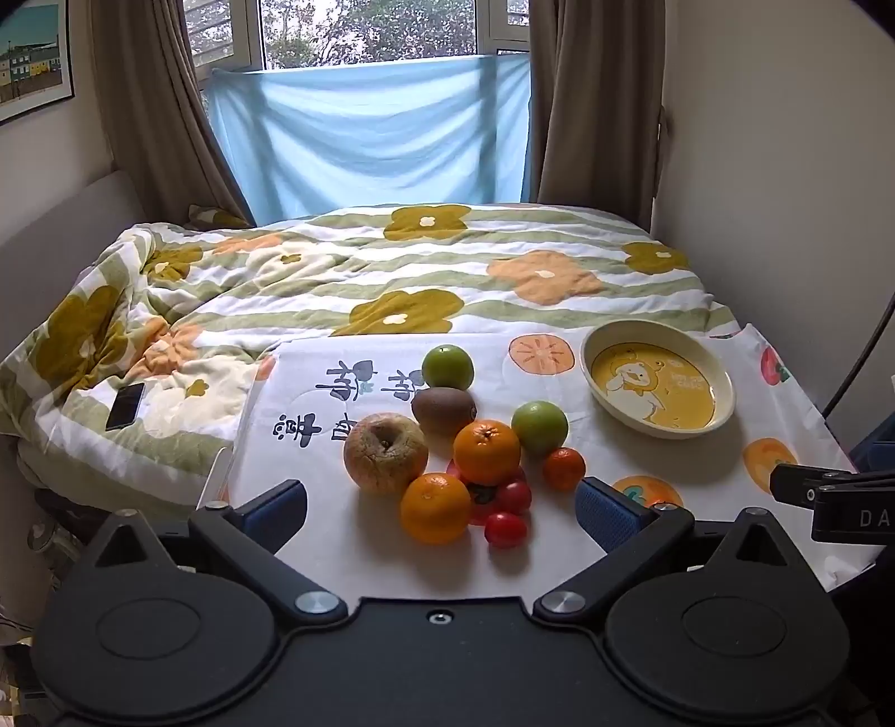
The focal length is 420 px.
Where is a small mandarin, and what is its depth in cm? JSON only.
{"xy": [564, 468], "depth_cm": 35.3}
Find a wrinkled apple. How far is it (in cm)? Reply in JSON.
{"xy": [385, 460], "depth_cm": 33.3}
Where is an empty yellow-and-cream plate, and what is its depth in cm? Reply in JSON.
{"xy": [658, 387], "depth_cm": 45.4}
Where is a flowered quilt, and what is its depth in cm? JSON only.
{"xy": [392, 269], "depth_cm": 108.2}
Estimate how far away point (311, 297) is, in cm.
100.4
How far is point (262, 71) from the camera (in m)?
1.191
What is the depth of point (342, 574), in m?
0.312
